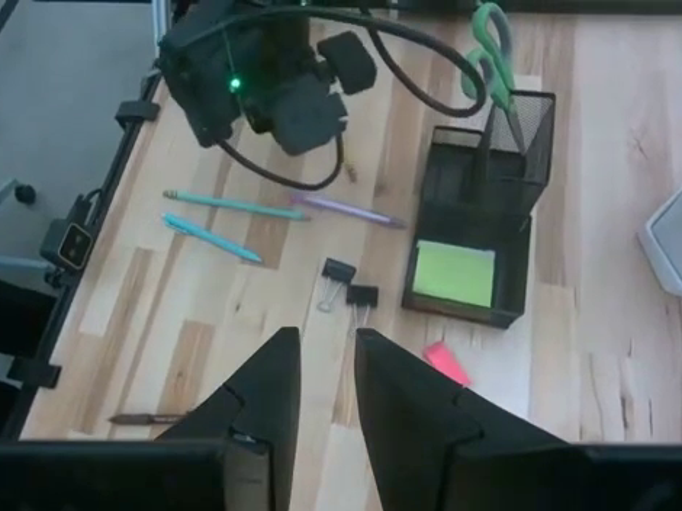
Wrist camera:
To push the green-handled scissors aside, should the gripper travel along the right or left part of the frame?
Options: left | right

right

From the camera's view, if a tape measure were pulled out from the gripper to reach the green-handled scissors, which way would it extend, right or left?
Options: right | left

right

